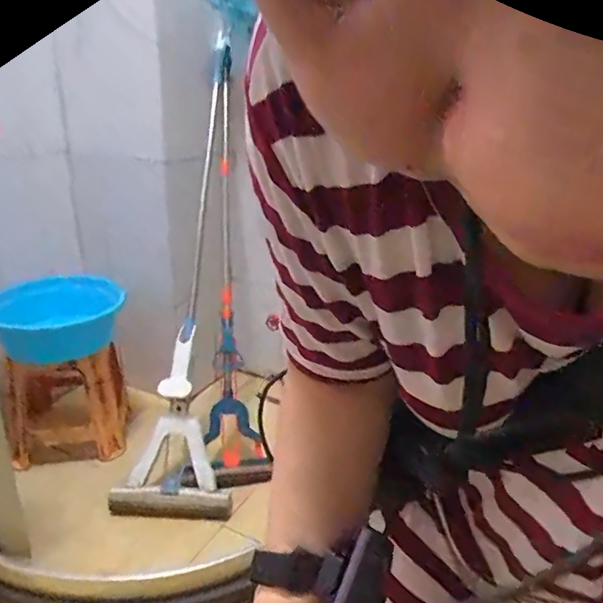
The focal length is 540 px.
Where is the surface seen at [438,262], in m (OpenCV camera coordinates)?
(0.073, -0.021, 0.285)

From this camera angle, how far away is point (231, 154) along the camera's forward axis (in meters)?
1.474

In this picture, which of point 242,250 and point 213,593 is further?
point 242,250

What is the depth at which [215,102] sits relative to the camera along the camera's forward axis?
4.747ft

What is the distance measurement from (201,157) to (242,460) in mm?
794

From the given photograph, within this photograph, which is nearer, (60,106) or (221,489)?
(221,489)

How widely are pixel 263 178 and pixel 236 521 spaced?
1.091 metres

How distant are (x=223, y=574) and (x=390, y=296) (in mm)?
910

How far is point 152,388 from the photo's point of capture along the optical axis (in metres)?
1.675

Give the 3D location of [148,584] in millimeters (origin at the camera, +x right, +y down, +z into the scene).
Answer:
(-287, 533, 1009)

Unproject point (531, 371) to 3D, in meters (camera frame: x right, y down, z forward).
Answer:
(0.131, 0.040, 0.306)

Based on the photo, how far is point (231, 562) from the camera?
1.029 meters

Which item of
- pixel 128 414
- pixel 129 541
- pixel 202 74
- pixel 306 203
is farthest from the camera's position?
pixel 128 414

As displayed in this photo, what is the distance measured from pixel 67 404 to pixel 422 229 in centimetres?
147.6

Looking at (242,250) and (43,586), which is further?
(242,250)

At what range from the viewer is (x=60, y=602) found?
3.278ft

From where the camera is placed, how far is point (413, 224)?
0.276 m

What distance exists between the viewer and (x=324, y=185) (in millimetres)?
286

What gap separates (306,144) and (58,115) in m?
1.508

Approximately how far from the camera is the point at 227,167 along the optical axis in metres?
1.463

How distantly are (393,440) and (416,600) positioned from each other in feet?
0.593

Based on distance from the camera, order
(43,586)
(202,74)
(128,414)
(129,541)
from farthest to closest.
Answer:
(128,414) > (202,74) > (129,541) > (43,586)

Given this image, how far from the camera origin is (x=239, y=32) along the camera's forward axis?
149.3 centimetres
